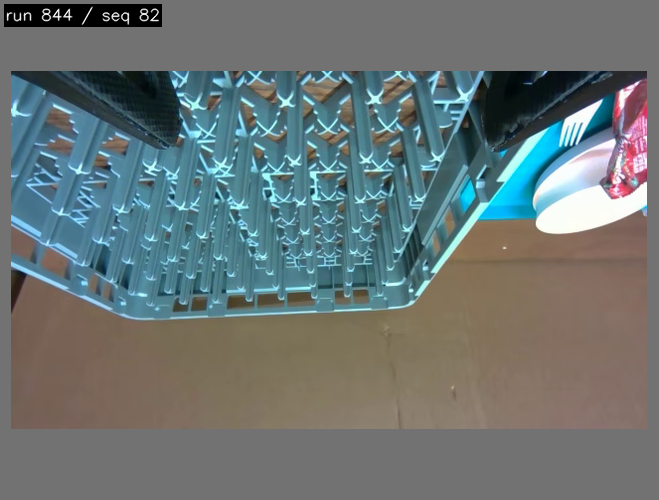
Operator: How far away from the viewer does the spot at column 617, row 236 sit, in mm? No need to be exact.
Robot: Approximately 589 millimeters
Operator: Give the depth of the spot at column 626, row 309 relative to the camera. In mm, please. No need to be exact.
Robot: Approximately 627 millimeters
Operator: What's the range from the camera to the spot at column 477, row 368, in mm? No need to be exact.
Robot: Approximately 563 millimeters
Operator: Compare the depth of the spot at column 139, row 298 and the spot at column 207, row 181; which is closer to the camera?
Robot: The spot at column 207, row 181
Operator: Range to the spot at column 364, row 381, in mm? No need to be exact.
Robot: Approximately 543 millimeters
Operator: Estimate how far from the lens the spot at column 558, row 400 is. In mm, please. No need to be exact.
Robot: Approximately 549 millimeters
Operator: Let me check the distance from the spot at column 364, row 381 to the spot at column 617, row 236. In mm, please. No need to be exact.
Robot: Approximately 536 millimeters
